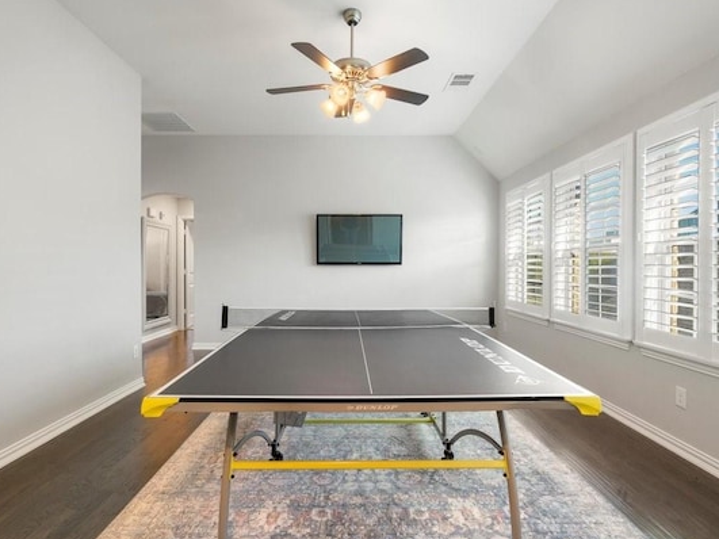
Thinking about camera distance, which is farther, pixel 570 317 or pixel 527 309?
pixel 527 309

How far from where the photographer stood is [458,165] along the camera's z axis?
4840 millimetres

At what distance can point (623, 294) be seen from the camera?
260 centimetres

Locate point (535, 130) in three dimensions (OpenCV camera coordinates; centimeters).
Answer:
(180, -142, 354)

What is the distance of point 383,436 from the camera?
2314 millimetres

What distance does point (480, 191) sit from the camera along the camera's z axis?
4.87m

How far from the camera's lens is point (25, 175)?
2.07 meters

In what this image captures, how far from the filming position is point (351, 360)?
154 cm

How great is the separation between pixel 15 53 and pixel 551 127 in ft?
13.7

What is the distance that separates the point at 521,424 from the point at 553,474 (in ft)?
2.01

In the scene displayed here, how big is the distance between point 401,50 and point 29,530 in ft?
12.3

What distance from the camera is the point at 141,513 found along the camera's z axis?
5.10 feet

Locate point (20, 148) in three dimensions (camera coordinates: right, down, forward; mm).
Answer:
(-2093, -748, 2047)

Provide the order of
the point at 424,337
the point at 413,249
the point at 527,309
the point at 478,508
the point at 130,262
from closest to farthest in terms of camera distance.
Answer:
the point at 478,508
the point at 424,337
the point at 130,262
the point at 527,309
the point at 413,249

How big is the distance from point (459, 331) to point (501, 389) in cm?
106

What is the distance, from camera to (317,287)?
475 centimetres

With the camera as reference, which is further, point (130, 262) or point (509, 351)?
point (130, 262)

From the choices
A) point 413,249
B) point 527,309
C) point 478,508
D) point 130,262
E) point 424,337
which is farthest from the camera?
point 413,249

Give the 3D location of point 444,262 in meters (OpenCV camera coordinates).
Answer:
(1.20, -0.10, 4.83)

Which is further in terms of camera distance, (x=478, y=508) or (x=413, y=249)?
(x=413, y=249)

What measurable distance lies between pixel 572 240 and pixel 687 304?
1225 mm

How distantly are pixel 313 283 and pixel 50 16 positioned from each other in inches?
136

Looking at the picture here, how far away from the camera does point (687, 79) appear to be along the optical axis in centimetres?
216
